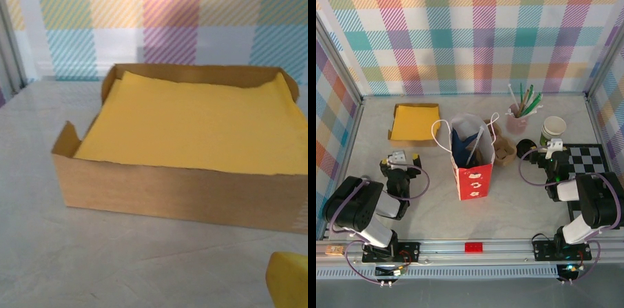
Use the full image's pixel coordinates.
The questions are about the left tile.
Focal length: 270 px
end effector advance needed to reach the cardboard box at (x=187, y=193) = 10 cm.
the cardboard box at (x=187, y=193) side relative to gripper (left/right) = Right.
